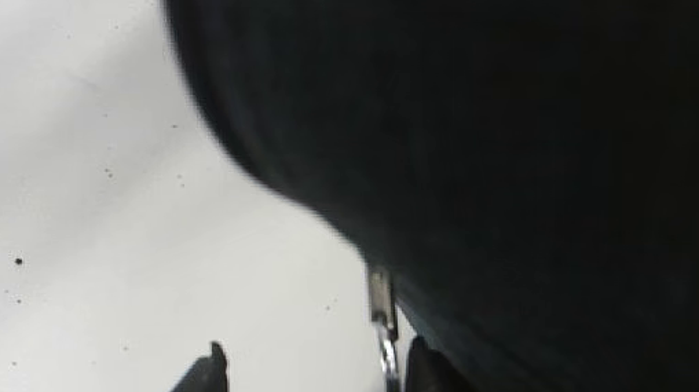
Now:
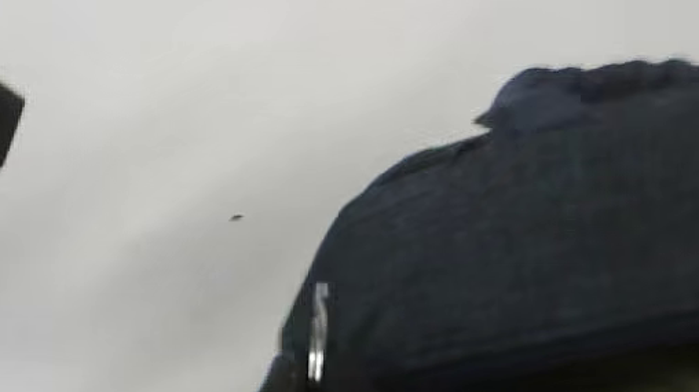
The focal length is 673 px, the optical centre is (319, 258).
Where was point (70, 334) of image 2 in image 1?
[24, 187]
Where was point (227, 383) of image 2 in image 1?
[217, 185]
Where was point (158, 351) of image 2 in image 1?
[128, 175]
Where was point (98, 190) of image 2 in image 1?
[51, 38]
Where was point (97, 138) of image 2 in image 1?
out of view
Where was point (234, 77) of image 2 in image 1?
out of view
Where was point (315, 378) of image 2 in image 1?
on the gripper
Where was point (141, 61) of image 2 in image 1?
out of view
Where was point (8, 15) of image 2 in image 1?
out of view
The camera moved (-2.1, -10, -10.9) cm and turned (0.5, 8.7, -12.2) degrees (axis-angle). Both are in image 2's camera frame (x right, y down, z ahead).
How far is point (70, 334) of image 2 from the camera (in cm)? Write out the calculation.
Same point in image 1: (24, 187)
Lens distortion: small
Without the rotation = (24, 187) rotated by (-0.5, -8.7, 12.2) degrees = (-83, 110)
Parallax in y = 110 − 334 = -224 px
Pixels from centre = 110 − 258 = -148 px
Depth = (focal length × move down − pixels from centre × move ahead) / parallax = (673 × (-10) − (-148) × (-10.9)) / (-224) = (-6730 − 1613.2) / (-224) = -8343.2 / (-224) = 37.2 cm
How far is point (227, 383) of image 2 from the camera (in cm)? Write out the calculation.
Same point in image 1: (217, 185)
Lens distortion: small
Without the rotation = (217, 185) rotated by (-0.5, -8.7, 12.2) degrees = (128, 157)
Parallax in y = 157 − 383 = -226 px
Pixels from centre = 157 − 258 = -101 px
Depth = (focal length × move down − pixels from centre × move ahead) / parallax = (673 × (-10) − (-101) × (-10.9)) / (-226) = (-6730 − 1100.9) / (-226) = -7830.9 / (-226) = 34.6 cm
